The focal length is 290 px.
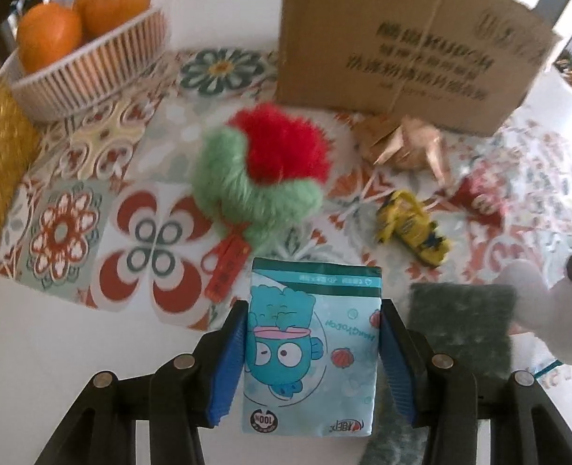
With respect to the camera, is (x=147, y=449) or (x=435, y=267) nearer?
(x=147, y=449)

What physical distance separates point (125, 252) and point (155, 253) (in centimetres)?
2.5

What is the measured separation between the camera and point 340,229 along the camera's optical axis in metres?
0.196

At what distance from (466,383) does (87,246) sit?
0.233 m

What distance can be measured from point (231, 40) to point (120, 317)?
32.1 cm

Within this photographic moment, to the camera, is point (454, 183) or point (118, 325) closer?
point (118, 325)

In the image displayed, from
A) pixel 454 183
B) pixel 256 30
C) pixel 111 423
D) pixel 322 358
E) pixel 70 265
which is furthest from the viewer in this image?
pixel 256 30

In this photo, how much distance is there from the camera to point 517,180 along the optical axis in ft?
0.761

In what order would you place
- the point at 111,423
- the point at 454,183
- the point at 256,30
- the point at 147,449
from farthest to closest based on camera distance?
the point at 256,30, the point at 454,183, the point at 147,449, the point at 111,423

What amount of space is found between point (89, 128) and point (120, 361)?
21.9 centimetres

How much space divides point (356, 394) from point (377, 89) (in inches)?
8.85

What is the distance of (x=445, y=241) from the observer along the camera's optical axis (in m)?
0.171

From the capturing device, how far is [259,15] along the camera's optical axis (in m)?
0.336

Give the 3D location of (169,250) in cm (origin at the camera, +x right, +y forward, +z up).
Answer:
(-7.8, 18.3, -1.2)

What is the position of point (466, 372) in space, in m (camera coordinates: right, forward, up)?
(0.049, 0.062, -0.039)

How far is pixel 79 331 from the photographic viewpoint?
0.155 meters

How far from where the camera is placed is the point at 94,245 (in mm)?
181

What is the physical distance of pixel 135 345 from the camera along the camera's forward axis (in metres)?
0.156

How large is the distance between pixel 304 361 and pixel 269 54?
1.016 feet

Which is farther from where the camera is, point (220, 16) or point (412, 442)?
point (220, 16)

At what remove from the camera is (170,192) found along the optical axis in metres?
0.202

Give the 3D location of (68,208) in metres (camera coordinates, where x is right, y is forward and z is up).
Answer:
(-0.183, 0.192, 0.020)

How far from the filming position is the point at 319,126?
0.237 m
